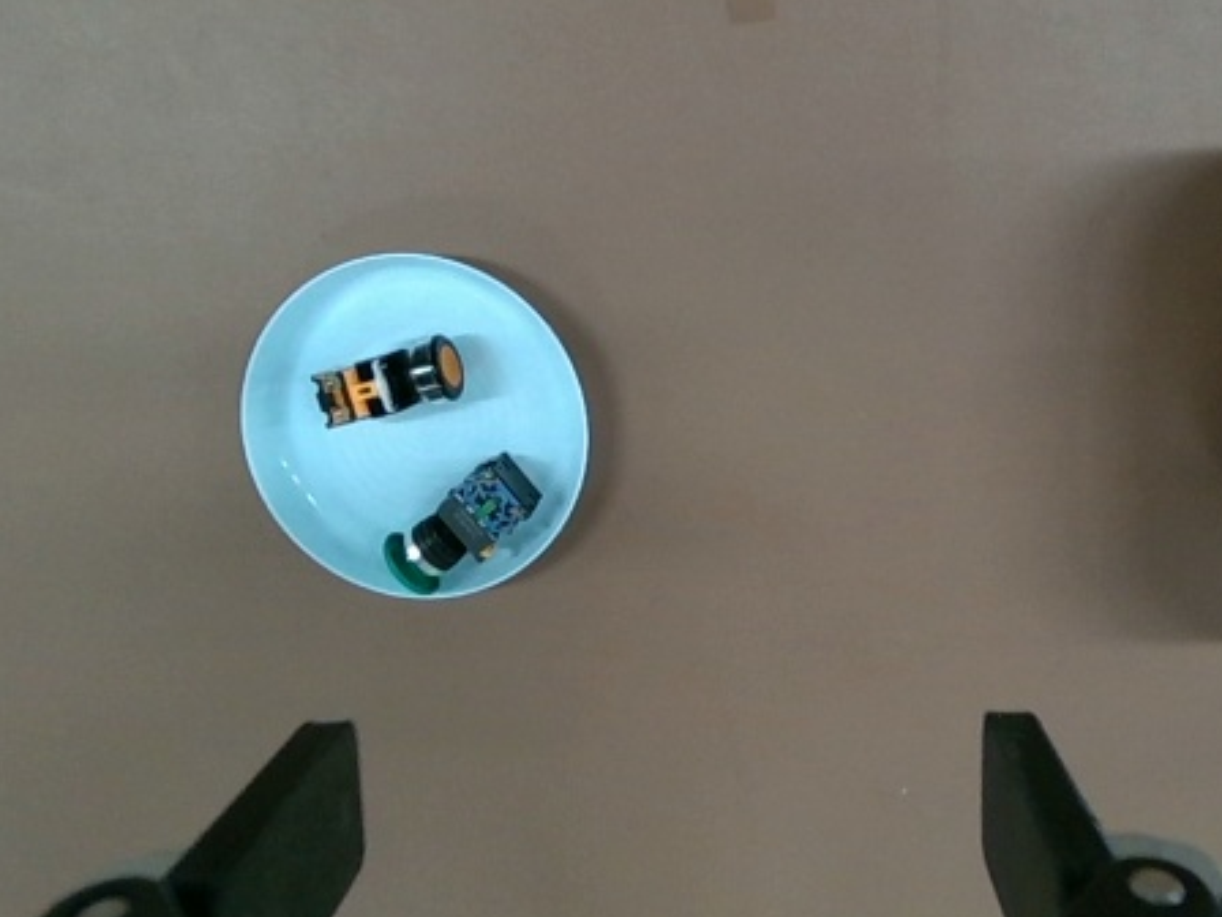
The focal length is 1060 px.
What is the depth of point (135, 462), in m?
0.584
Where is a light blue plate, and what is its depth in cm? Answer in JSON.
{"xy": [350, 487], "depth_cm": 57.3}
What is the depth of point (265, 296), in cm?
56.2
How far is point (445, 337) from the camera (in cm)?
54.0
